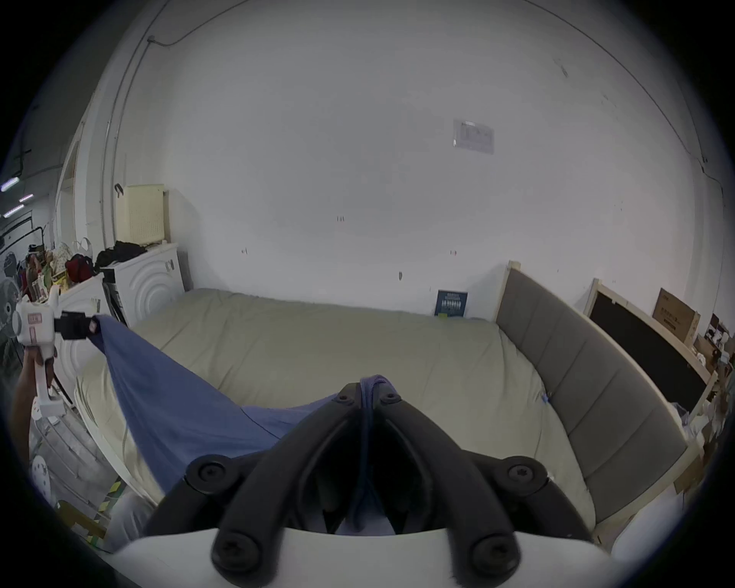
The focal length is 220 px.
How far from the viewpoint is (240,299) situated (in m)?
1.177

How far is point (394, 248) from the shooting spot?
44.51 inches

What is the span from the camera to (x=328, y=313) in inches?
43.45

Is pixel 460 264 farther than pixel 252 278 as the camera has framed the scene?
No

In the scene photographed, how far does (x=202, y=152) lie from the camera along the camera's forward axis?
1.008m

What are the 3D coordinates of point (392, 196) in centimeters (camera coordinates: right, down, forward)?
(12.7, -49.7, 103.3)

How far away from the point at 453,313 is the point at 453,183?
73.0cm

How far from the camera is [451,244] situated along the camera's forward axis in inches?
42.69

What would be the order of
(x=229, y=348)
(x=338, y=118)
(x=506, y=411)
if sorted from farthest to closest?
(x=338, y=118)
(x=229, y=348)
(x=506, y=411)

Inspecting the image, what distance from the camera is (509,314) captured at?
3.049 feet

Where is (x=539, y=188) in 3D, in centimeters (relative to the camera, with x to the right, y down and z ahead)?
(96.7, -59.3, 87.8)

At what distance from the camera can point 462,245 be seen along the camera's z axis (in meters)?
1.075

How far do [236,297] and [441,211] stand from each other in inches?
51.21

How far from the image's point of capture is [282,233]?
1.171 meters

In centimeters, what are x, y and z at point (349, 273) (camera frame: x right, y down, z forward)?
(-10.1, -11.5, 121.0)

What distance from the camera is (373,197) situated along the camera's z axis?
41.20 inches

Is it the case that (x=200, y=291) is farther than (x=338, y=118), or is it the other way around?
(x=200, y=291)

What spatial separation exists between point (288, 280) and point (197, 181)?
1037 millimetres

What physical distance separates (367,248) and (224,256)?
38.83 inches

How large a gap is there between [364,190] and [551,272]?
4.032 ft

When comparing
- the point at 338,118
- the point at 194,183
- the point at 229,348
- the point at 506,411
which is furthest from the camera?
the point at 194,183

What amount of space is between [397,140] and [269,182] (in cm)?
74.7

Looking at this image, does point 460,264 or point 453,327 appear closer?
point 453,327
